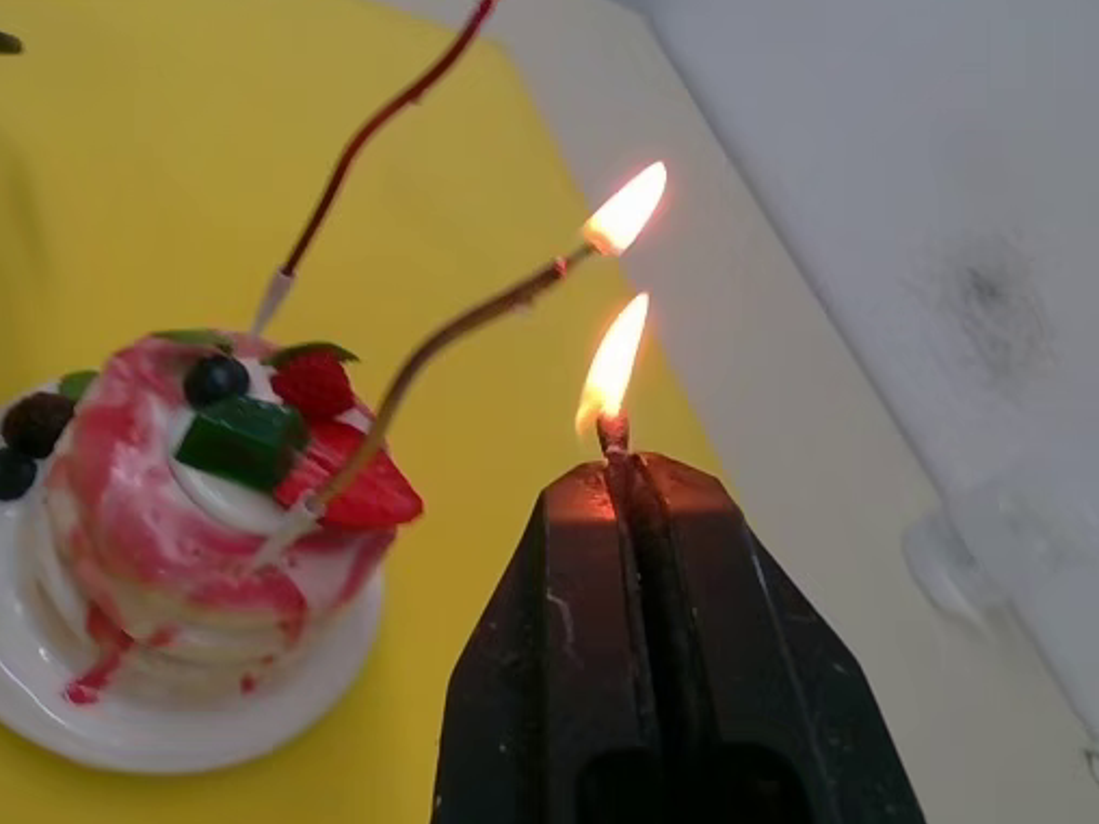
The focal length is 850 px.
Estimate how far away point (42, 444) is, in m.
0.222
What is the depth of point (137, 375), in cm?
19.5
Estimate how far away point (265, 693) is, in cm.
22.1
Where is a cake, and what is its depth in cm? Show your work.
Position in the image: (187, 448)
Opposite edges: (38, 592), (365, 433)
Apparent size = √((365 - 38)² + (592 - 433)²) = 364 px
Real size ≈ 8.5 cm
Depth = focal length · real size / apparent size = 850 · 8.5 / 364 = 19.8 cm
